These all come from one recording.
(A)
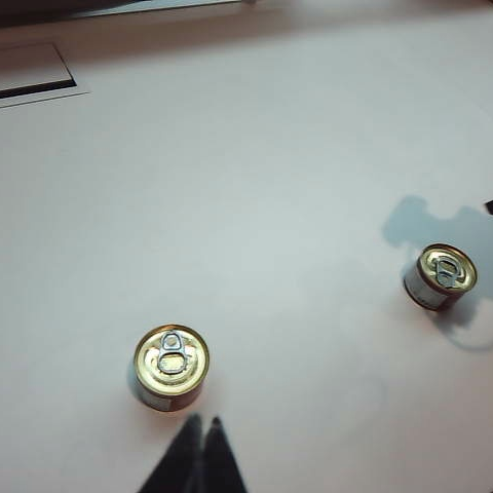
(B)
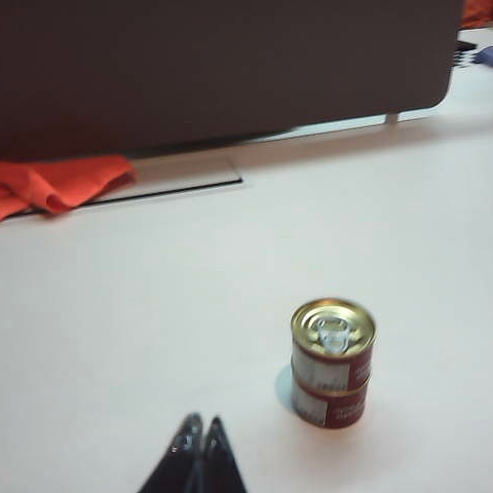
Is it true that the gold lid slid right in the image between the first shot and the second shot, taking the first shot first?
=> yes
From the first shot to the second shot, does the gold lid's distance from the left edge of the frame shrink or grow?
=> grow
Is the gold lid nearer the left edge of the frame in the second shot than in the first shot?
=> no
